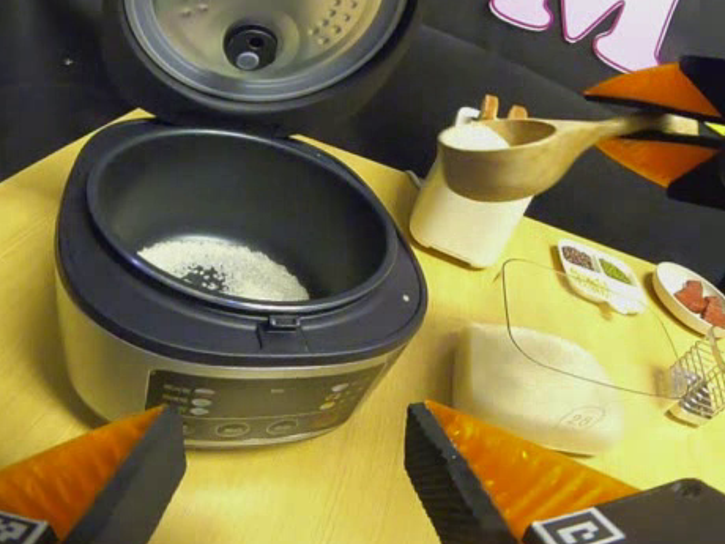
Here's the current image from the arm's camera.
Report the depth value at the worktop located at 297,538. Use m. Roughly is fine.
0.29 m.
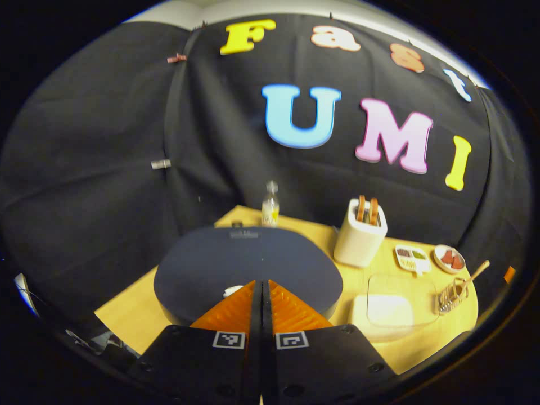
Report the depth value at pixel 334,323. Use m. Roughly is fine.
0.30 m.
